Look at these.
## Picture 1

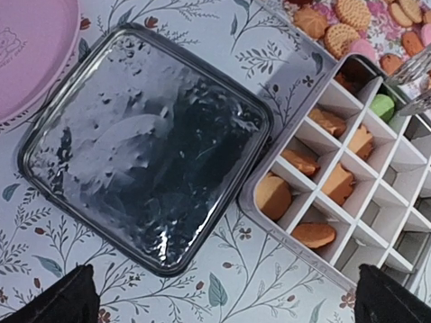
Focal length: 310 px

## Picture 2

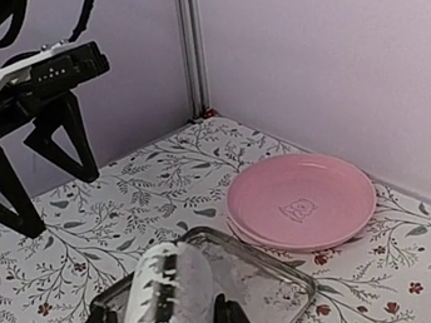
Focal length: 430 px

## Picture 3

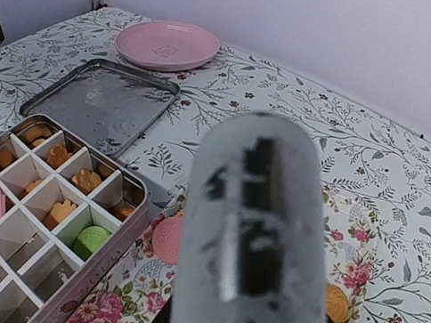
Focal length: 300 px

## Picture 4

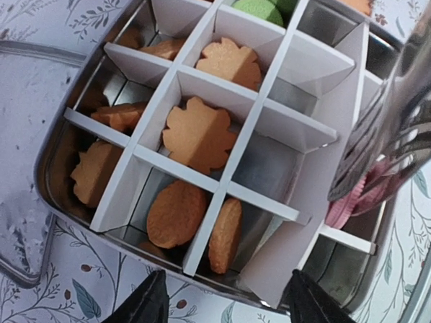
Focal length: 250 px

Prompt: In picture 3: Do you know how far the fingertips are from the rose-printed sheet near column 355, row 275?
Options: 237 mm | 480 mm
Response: 237 mm

